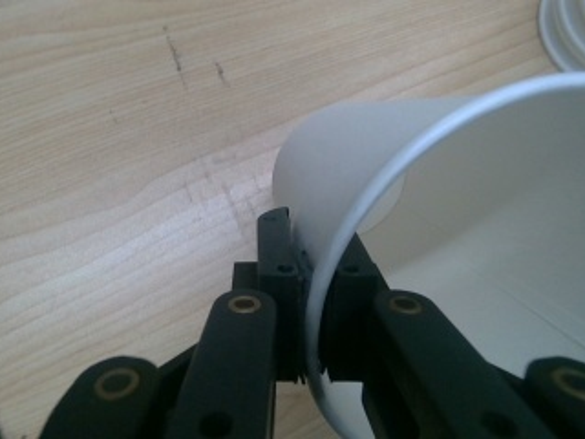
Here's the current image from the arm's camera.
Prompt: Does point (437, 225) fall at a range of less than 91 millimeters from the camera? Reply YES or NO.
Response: NO

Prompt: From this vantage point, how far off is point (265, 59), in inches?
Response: 8.8 inches

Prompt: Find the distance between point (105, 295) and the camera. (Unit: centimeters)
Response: 19.0 centimeters

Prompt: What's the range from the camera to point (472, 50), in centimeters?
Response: 23.9 centimeters

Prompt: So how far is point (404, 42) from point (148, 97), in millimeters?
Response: 150 millimeters

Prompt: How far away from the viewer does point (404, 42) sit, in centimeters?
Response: 23.6 centimeters

